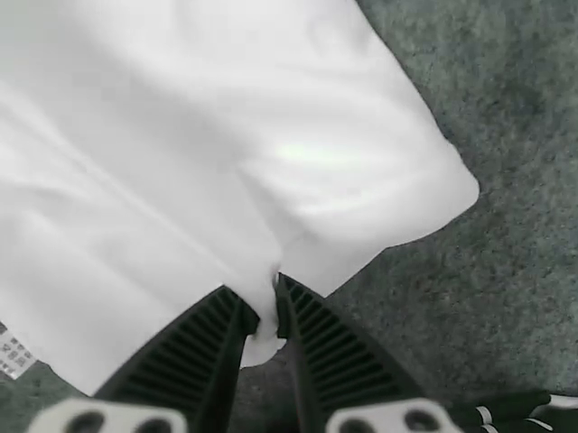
Tell me how far it is between pixel (18, 392) and pixel (444, 265). Answer in inches. Answer in a sentence.
As the crow flies, pixel (18, 392) to pixel (444, 265) is 6.9 in.

What's the z-distance of pixel (444, 265) from the camera? Answer in inches. Answer in a sentence.
Pixel (444, 265) is at a depth of 6.7 in.

Estimate the camera's range to pixel (544, 416). Answer in inches. Answer in a sentence.
The photo places pixel (544, 416) at a depth of 7.8 in.

Are the camera and pixel (27, 29) separated by more than 3.2 in? True or false?
True

How far is pixel (204, 400) from me, looking through this camera? Answer in inches. Answer in a sentence.
Pixel (204, 400) is at a depth of 3.2 in.

Is the separation between pixel (425, 23) and the camera under 4.1 in? True or false?
False

